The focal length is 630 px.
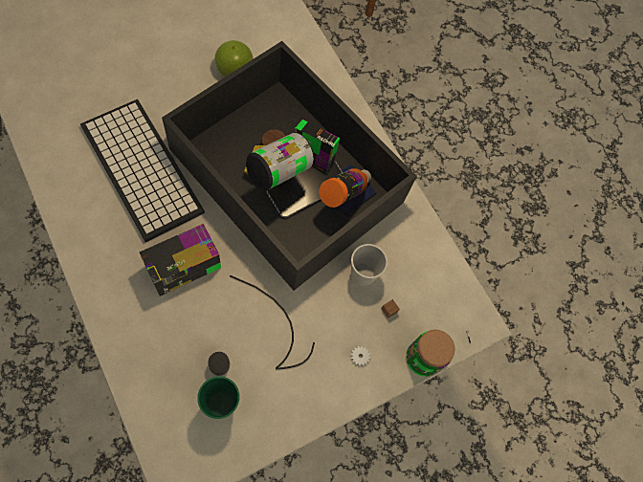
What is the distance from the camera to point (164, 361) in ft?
3.752

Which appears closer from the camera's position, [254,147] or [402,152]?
[254,147]

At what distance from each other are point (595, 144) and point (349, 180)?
4.478 feet

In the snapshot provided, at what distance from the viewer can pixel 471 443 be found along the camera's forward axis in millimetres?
1783

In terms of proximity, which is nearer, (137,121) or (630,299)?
(137,121)

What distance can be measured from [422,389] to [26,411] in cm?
110.3

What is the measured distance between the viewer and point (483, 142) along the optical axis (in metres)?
2.166

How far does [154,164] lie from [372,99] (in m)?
1.099

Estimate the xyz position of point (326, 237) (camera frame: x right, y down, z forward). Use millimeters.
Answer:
(10, -7, 1264)

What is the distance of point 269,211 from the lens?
4.175 ft

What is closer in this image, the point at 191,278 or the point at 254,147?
the point at 191,278

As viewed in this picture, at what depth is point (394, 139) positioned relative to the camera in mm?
2136

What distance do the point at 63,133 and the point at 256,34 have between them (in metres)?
0.482

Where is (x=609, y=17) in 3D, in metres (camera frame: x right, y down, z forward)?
(1.103, -0.855, 2.434)

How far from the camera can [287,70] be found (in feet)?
4.360

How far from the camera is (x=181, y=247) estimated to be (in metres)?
1.149

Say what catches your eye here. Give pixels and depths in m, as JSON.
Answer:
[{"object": "box", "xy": [181, 259], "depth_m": 1.140}, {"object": "cup", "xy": [367, 264], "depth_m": 1.246}, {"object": "bottle", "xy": [343, 186], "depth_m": 1.174}]

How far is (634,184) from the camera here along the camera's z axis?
2.161 metres
